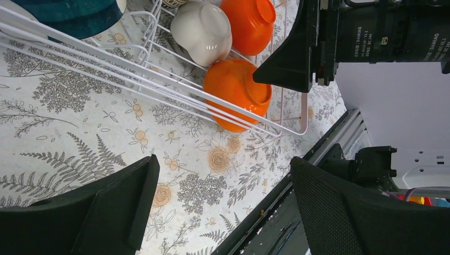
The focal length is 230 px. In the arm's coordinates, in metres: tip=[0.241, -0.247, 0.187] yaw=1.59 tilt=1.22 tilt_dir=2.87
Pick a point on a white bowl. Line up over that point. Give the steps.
White bowl: pixel (200, 27)
Spot straight below the gripper: (137, 171)
Error right in the picture ≈ 0.045 m
Error up in the picture ≈ 0.188 m
Picture right, in the arm's axes = (cos(yaw), sin(yaw)) = (cos(1.59), sin(1.59)) = (-0.019, 1.000)
Picture up, in the arm's axes = (-sin(yaw), cos(yaw)) = (-1.000, -0.019)
Move = error right · picture right + error up · picture up = 0.045 · (-0.019, 1.000) + 0.188 · (-1.000, -0.019) = (-0.189, 0.041) m
Goal = tip + move = (0.241, -0.247) + (-0.189, 0.041) = (0.052, -0.206) m
Length of the move = √((-0.189)² + 0.041²) = 0.193 m
Lined up before the move (within 0.02 m)? 0.193 ≥ 0.02, so no
